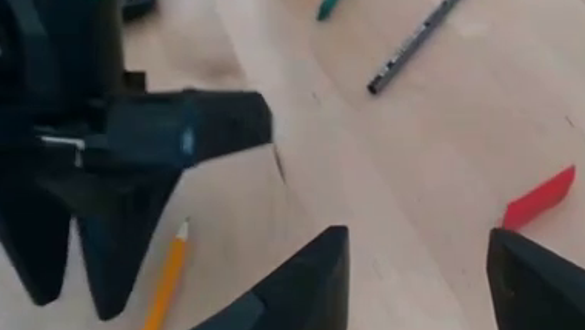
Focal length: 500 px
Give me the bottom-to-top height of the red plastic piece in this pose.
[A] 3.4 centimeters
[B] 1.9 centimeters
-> B
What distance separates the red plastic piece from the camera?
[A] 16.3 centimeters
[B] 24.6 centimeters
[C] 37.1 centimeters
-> B
